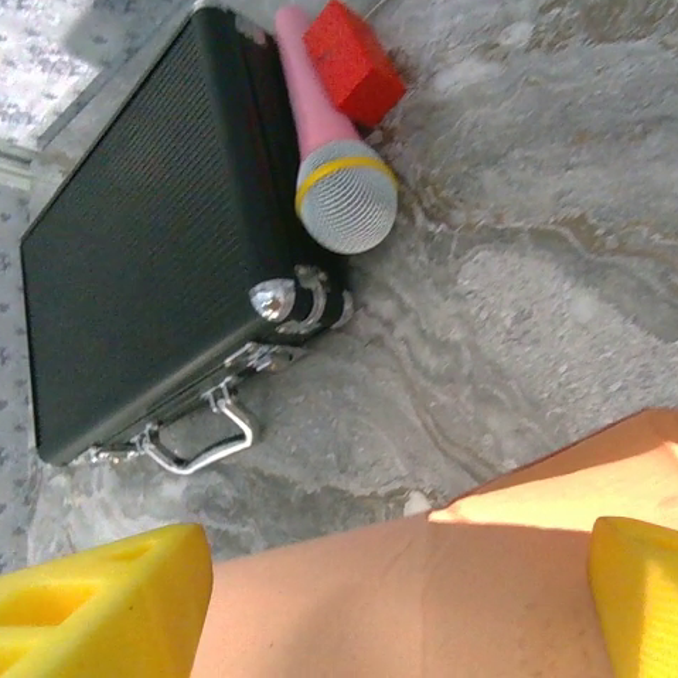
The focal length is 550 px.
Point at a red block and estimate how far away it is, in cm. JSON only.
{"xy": [353, 57], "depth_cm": 28.5}
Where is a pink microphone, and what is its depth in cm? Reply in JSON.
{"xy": [336, 183], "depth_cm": 26.1}
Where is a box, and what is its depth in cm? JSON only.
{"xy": [562, 487], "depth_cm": 10.2}
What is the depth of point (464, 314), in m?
0.27
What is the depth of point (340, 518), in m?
0.31
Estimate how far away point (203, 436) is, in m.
0.40
